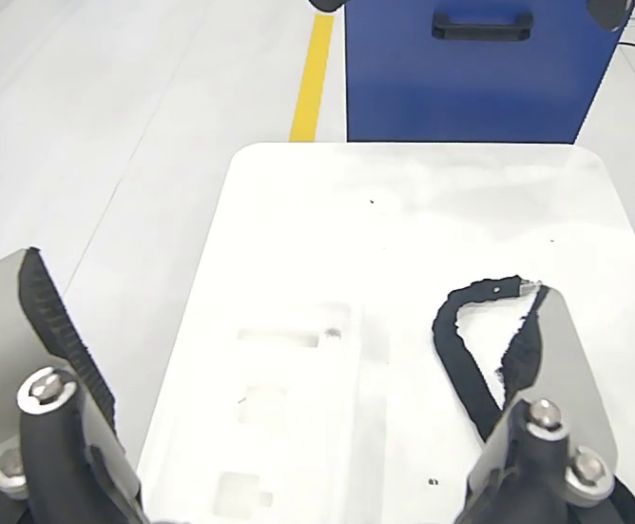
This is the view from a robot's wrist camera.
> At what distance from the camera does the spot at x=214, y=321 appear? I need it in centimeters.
It's about 54.3 cm away.
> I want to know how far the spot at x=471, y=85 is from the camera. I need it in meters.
0.755 m or so.
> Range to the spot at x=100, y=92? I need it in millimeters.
Somewhere near 2055 mm.
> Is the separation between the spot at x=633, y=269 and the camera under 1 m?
yes
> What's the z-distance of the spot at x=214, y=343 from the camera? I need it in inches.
The camera is 20.6 in from the spot at x=214, y=343.
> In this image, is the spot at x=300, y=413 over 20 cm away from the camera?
yes
